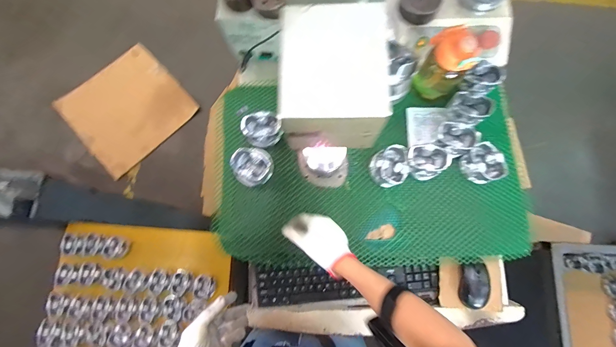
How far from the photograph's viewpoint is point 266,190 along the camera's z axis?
629 mm

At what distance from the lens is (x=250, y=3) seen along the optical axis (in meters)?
0.566

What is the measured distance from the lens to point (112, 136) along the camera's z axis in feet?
4.702

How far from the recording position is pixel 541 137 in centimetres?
164.4

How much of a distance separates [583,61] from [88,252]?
7.862ft

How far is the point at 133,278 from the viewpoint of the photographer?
979 mm

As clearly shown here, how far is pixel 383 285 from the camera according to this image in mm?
414

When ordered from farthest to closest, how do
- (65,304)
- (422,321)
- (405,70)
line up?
(65,304), (405,70), (422,321)

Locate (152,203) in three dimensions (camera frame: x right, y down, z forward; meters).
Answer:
(-0.269, 0.052, 0.486)

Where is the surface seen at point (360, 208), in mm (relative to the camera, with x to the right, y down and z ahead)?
(113, 75, 607)

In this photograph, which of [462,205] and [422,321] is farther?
[462,205]

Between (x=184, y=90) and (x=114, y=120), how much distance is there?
0.374 m

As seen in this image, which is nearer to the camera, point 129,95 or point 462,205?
point 462,205

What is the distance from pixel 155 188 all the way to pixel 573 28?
2.286 metres

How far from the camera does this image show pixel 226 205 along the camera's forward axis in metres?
0.626

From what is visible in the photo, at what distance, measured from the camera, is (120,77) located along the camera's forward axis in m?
1.473

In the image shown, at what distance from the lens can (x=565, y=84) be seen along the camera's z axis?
1.536 m

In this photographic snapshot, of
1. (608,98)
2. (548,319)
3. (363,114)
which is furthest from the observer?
(608,98)

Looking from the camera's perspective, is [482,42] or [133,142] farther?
[133,142]

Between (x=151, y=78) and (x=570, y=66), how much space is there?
222.7 centimetres

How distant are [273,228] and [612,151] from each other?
1.836 m

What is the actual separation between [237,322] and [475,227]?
526 mm

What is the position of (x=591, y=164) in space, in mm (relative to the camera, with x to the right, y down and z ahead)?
(1500, -50, 1492)
